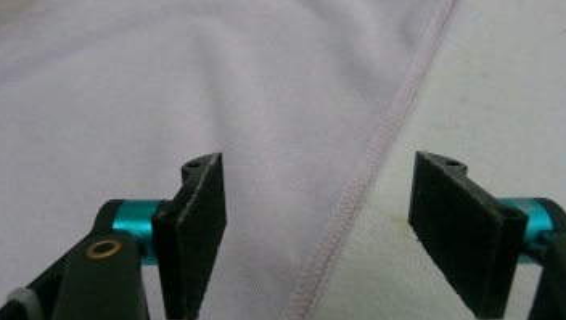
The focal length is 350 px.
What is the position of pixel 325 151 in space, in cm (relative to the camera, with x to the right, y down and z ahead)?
(2.0, -0.4, 16.6)

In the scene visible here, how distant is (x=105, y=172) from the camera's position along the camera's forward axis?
18.5 centimetres

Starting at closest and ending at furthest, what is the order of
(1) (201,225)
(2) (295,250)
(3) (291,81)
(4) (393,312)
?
1. (1) (201,225)
2. (4) (393,312)
3. (2) (295,250)
4. (3) (291,81)

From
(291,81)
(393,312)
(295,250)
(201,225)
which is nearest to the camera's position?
(201,225)

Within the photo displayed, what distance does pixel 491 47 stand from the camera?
18.7 cm

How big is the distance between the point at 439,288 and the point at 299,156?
80 millimetres

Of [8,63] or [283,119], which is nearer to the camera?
[283,119]

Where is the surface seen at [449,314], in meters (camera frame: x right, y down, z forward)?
(0.056, 0.052, 0.116)

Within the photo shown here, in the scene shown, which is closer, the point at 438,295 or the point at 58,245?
the point at 438,295

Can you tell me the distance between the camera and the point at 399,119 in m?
0.170

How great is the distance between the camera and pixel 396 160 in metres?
0.156

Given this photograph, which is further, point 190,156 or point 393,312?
point 190,156

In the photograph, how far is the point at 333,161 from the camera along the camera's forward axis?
0.531ft

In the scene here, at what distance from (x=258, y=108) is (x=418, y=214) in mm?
117

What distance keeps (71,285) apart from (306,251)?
9.5cm

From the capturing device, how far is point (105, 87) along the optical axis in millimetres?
232

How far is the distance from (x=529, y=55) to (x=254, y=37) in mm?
158

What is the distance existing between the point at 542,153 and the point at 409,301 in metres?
0.086

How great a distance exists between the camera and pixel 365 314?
0.121m

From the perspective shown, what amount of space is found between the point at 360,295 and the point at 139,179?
0.121 m

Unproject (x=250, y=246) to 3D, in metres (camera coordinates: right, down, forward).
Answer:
(-0.014, 0.036, 0.144)

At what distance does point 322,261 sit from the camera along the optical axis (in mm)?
135

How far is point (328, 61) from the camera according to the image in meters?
0.205
